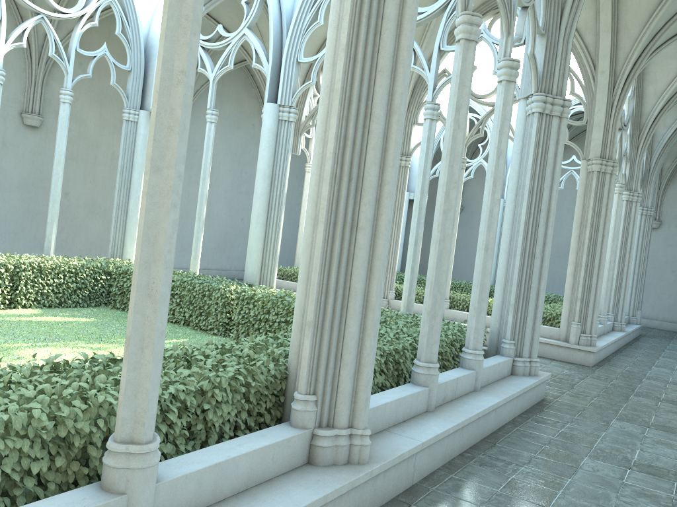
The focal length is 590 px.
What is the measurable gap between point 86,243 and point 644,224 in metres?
16.8

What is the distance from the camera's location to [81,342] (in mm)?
7853

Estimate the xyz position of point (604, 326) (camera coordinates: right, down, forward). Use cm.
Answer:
(647, 178, 1426)

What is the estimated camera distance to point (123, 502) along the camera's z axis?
8.59 feet

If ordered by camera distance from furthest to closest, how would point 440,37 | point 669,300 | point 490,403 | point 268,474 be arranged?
point 669,300, point 440,37, point 490,403, point 268,474

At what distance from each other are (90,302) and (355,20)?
8923 millimetres

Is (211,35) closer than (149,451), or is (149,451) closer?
(149,451)

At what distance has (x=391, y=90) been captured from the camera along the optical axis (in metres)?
3.93

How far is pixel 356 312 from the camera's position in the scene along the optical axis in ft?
12.8

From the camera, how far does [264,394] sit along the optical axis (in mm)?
4089

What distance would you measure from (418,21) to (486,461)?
21.4 feet

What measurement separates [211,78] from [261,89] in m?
10.6

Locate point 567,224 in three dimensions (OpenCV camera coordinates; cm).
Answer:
(943, -121, 2413)

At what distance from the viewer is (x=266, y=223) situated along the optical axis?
33.7 ft

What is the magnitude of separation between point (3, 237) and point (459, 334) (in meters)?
12.3

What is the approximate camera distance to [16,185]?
1462cm

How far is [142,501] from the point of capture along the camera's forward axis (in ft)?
8.73

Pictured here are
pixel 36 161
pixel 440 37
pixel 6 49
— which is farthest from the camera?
pixel 36 161

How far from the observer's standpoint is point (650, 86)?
1483 cm

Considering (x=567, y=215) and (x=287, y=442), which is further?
(x=567, y=215)

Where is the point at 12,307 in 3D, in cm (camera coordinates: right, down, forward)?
(-536, 89, 965)

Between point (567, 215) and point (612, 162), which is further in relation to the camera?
point (567, 215)

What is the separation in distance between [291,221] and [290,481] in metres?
20.9
